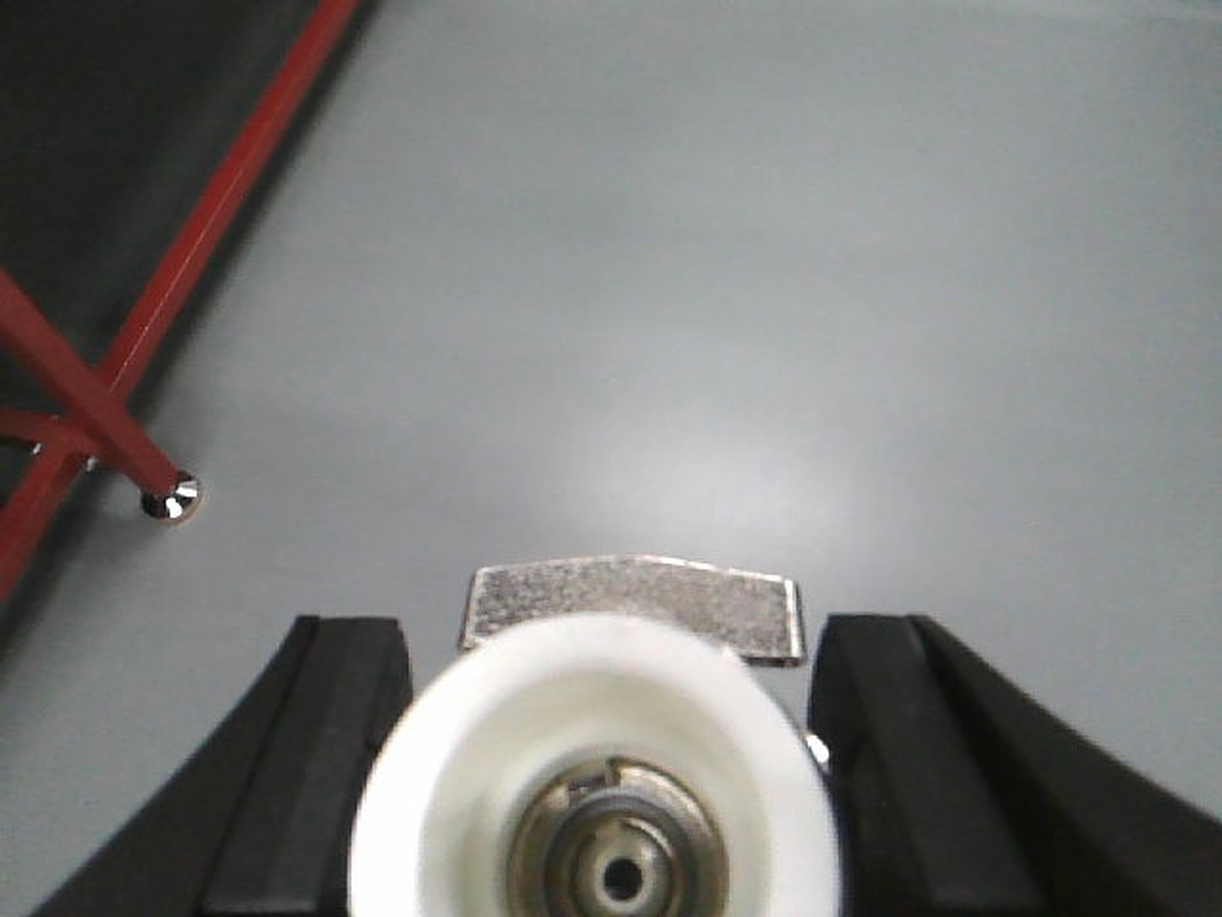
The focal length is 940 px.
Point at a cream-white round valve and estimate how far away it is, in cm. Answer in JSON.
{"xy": [600, 765], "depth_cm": 20.5}
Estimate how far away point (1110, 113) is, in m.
1.681
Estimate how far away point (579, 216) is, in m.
1.586
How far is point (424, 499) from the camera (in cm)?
131.8
